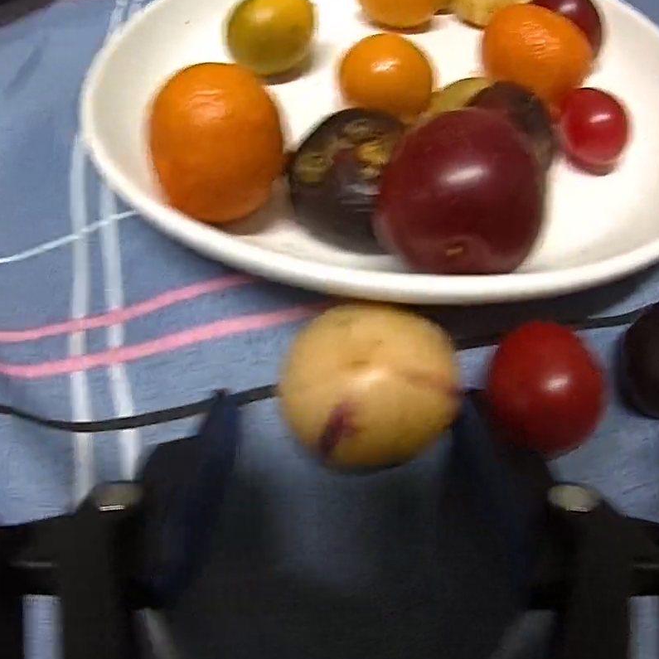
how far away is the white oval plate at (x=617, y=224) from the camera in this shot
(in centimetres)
15.0 cm
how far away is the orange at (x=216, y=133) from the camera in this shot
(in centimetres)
12.1 cm
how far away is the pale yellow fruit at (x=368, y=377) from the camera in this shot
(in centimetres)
10.2 cm
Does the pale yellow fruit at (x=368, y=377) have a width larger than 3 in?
No
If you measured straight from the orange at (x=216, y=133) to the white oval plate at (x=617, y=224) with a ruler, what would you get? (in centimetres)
12.6 cm
